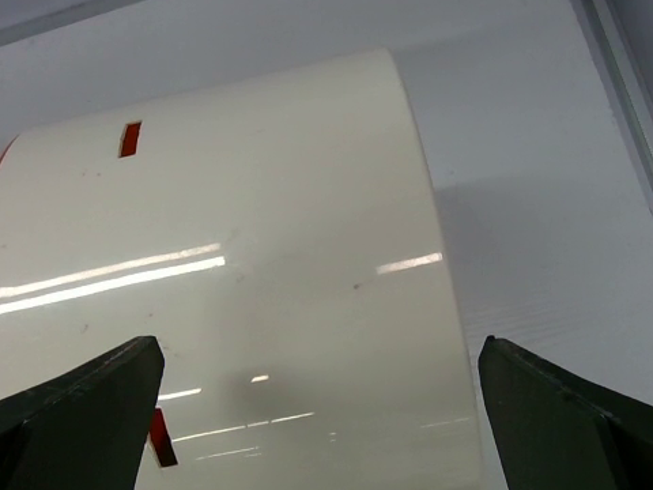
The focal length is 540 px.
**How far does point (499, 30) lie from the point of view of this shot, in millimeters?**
458 mm.

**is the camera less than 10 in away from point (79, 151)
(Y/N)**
Y.

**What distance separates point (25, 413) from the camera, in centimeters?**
8.6 cm.

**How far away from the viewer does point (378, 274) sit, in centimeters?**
16.7 cm.

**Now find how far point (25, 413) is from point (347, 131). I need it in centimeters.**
13.3 cm.

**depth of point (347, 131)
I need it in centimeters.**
18.6 cm.

